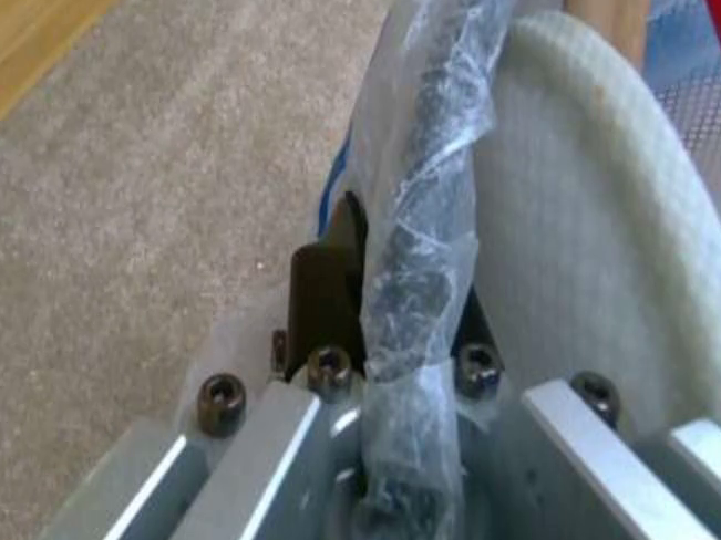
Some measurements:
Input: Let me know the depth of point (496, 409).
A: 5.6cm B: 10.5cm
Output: B
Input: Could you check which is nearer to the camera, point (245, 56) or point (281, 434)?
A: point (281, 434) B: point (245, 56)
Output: A
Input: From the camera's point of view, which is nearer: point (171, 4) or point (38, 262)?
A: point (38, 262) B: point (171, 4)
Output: A
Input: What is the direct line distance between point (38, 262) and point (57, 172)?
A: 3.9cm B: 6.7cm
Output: B
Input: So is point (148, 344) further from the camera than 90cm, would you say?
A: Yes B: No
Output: B
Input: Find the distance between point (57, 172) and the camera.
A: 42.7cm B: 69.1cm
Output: A
